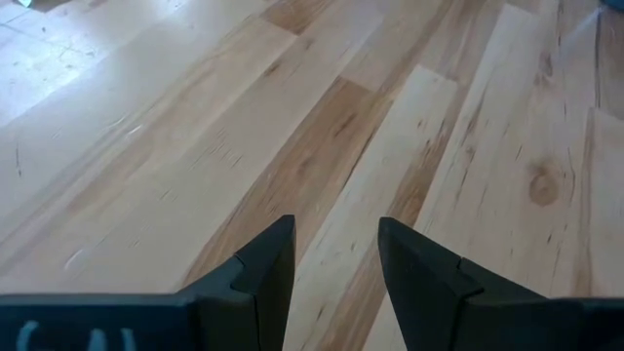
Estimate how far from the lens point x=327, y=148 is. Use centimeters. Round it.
19 centimeters

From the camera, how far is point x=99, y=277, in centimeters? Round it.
14 centimeters

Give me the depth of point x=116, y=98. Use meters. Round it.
0.19 meters

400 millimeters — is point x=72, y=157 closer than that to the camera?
Yes

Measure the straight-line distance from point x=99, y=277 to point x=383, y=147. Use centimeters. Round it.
17 centimeters

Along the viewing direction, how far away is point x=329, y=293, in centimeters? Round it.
15 centimeters

